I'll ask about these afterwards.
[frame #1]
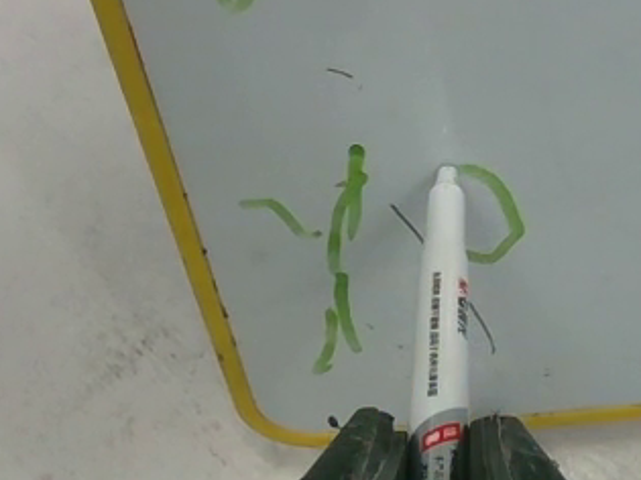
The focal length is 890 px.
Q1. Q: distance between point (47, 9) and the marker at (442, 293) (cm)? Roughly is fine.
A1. 27 cm

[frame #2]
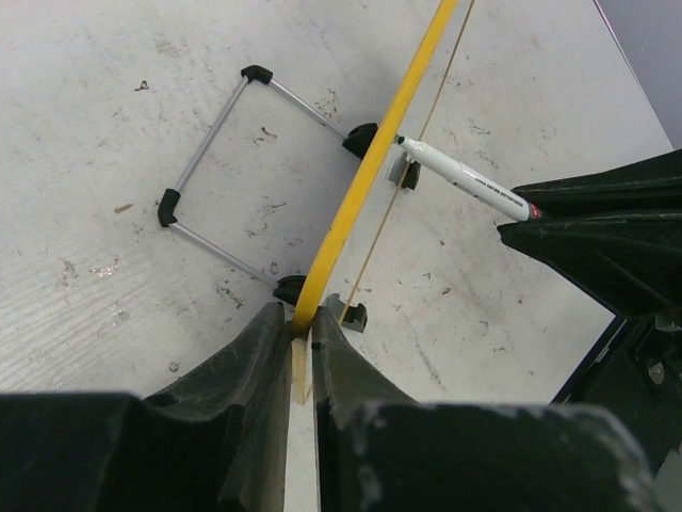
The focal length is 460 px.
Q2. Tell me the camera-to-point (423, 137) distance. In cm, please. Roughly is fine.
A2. 45 cm

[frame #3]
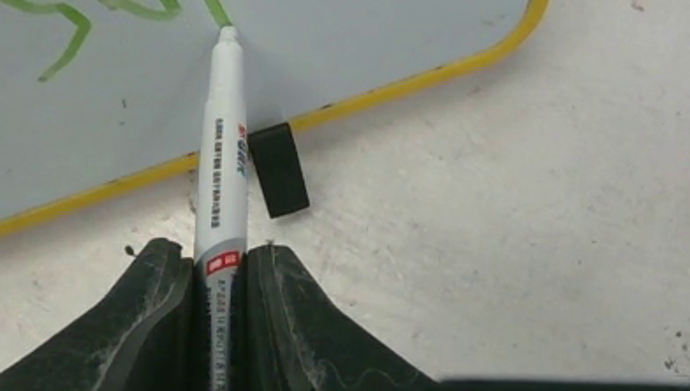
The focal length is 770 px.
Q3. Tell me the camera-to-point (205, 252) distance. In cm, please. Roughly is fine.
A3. 14 cm

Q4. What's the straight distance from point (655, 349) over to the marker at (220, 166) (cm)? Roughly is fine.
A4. 15 cm

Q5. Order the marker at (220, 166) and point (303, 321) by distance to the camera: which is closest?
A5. Point (303, 321)

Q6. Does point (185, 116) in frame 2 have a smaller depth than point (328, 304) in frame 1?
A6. No

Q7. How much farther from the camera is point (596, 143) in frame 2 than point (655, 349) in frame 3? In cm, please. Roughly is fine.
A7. 37 cm

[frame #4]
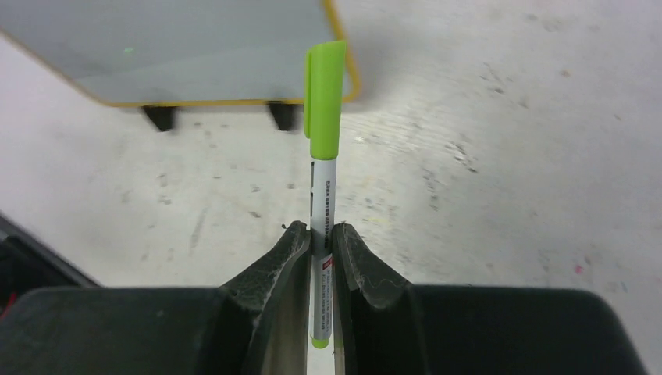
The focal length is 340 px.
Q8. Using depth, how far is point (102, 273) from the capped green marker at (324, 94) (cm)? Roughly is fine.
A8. 40 cm

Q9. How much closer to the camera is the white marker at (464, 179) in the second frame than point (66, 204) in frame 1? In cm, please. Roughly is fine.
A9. 12 cm

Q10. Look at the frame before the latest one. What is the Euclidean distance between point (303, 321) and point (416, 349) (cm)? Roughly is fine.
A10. 14 cm

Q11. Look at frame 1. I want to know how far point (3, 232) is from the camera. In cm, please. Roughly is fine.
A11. 33 cm

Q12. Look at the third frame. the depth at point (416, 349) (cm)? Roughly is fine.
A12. 23 cm

